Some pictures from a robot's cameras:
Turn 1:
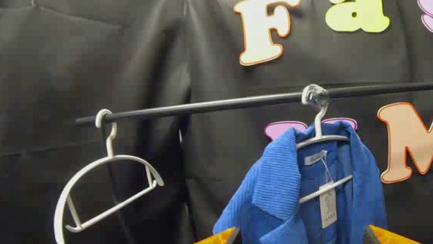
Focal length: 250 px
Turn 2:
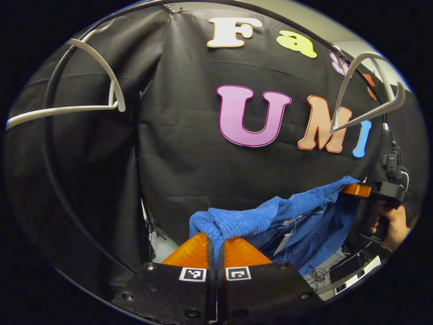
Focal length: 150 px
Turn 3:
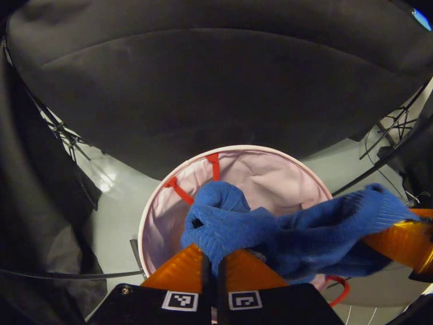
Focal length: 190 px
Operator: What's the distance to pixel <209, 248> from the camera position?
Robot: around 12.0 centimetres
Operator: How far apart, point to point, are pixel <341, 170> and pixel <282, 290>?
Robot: around 105.1 centimetres
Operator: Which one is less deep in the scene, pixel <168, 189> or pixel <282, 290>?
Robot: pixel <282, 290>
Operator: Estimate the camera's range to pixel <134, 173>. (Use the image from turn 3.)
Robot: around 86.3 centimetres
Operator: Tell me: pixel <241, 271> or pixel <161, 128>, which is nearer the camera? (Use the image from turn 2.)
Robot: pixel <241, 271>
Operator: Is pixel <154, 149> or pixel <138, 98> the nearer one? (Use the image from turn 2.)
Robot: pixel <138, 98>
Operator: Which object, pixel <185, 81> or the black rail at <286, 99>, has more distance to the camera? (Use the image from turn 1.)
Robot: pixel <185, 81>
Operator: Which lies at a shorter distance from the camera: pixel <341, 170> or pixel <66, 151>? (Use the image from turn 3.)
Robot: pixel <66, 151>
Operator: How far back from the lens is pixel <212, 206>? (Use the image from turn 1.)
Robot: around 86.8 centimetres
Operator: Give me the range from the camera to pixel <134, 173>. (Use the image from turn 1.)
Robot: around 69.6 centimetres
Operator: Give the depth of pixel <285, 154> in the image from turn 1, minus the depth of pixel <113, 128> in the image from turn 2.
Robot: -8.5 centimetres
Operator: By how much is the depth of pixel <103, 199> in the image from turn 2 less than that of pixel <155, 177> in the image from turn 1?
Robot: 18.7 centimetres
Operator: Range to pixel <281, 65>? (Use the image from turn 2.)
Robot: around 45.1 centimetres
